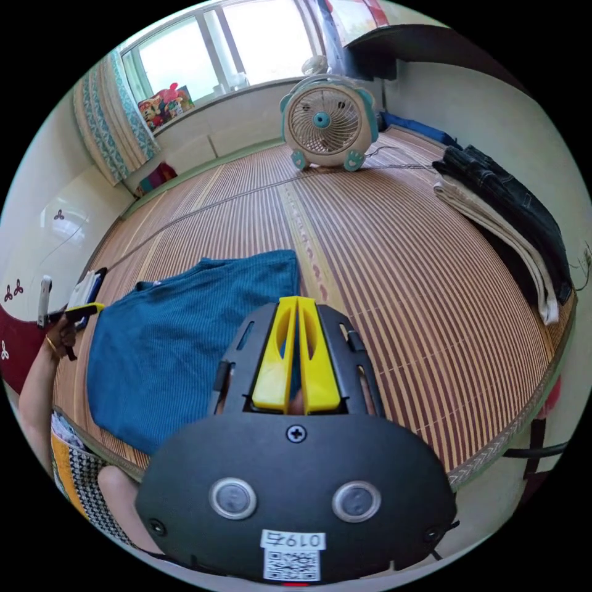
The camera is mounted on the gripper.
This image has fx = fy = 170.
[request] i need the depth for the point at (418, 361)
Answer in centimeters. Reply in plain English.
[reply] The image puts the point at (418, 361) at a depth of 21.2 cm.
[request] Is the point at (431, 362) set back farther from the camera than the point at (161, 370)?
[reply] nope
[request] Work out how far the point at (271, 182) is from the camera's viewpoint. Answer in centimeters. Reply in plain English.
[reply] Seen from the camera, the point at (271, 182) lies at a depth of 62.3 cm.
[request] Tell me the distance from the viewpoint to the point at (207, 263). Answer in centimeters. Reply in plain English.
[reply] The z-distance from the camera to the point at (207, 263) is 38.3 cm.
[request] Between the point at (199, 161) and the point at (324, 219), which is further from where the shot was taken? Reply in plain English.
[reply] As for the point at (324, 219) and the point at (199, 161), the farther away is the point at (199, 161).
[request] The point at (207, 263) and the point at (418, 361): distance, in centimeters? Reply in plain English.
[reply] As the crow flies, the point at (207, 263) to the point at (418, 361) is 47.0 cm.
